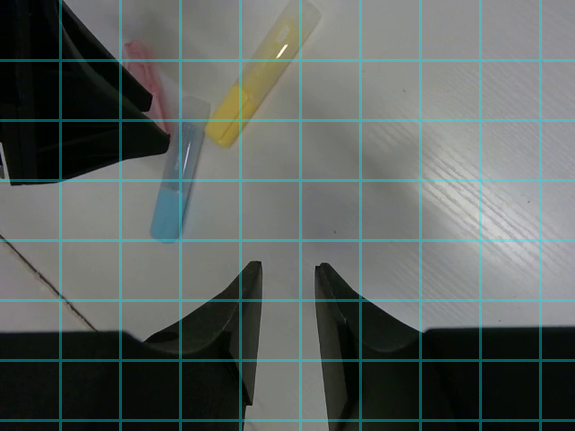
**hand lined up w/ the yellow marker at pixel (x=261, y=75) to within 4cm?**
yes

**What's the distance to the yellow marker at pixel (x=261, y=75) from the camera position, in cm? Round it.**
25cm

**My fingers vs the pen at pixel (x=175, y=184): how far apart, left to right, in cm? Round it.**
left: 9cm

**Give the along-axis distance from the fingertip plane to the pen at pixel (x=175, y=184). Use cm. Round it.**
12cm

